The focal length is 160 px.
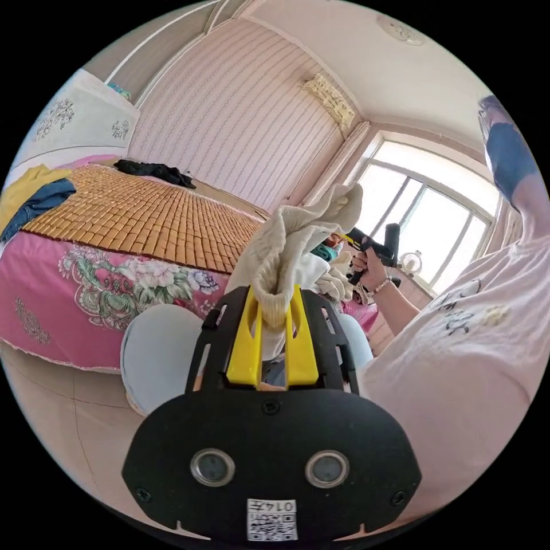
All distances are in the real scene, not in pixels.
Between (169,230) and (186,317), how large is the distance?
1.025 feet

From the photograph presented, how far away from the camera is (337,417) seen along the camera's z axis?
4.1 centimetres

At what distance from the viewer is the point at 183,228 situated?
462 mm

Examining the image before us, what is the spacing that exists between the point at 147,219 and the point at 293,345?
1.790 feet

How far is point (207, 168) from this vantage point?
171.0 centimetres

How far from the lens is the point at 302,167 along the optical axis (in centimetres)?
223.5

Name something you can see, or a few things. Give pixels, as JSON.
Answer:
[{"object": "person", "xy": [469, 356]}, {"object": "white pants", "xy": [298, 241]}, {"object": "bed", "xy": [104, 282]}]

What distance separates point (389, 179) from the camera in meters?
1.87

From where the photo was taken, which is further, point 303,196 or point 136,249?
point 303,196

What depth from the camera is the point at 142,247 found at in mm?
280

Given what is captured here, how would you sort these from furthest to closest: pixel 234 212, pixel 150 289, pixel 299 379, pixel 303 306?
pixel 234 212, pixel 150 289, pixel 303 306, pixel 299 379

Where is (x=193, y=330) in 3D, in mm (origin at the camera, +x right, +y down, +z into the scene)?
(-133, 81, 233)

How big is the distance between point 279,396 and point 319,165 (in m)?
3.13

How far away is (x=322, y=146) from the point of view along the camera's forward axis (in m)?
2.07

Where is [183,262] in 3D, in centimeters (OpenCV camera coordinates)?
(-21.1, -4.2, 33.3)

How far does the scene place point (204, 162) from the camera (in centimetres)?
164.8

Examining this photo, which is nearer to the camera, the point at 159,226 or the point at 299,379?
the point at 299,379

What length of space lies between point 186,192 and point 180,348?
3.661 feet
